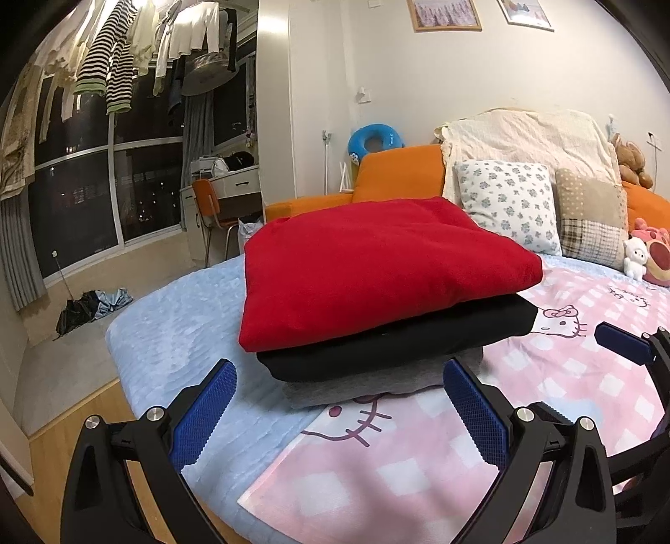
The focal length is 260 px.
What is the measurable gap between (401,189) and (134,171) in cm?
218.1

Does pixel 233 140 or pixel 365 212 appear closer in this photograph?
pixel 365 212

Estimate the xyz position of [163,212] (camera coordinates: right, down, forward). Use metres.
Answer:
(-1.595, -0.715, 1.950)

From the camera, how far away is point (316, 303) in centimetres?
18.8

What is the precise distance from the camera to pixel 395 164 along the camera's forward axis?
3.517ft

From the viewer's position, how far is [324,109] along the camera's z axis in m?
1.307

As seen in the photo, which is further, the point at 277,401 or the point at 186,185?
the point at 186,185

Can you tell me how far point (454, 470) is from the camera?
0.516ft

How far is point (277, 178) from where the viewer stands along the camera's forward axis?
4.255 feet

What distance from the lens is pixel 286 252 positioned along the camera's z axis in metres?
0.238

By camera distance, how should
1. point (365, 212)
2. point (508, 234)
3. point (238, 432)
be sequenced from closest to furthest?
point (238, 432) < point (365, 212) < point (508, 234)

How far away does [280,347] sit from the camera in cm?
19.4

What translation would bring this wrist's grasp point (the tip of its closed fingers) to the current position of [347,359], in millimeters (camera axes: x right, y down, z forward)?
(9, 21, 74)

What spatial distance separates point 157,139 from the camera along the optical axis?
1.650 m

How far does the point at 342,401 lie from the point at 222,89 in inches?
111.56

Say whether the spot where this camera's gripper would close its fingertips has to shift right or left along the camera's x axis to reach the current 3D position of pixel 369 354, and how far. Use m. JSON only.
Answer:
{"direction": "right", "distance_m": 0.028}

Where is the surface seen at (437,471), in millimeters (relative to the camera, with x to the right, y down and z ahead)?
(82, 147, 160)

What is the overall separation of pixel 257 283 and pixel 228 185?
5.543ft

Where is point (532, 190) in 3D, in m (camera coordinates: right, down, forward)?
(0.697, -0.352, 0.674)

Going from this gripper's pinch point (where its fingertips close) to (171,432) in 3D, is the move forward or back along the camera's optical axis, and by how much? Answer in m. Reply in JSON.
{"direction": "back", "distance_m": 0.071}

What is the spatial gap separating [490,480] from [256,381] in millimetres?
264

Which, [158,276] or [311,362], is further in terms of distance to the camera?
[158,276]

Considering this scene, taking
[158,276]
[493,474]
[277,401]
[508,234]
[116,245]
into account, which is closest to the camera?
[493,474]

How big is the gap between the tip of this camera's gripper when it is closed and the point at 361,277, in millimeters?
76

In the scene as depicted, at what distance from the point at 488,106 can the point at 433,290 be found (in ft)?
4.679

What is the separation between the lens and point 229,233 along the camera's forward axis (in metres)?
1.754

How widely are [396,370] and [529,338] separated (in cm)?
23.6
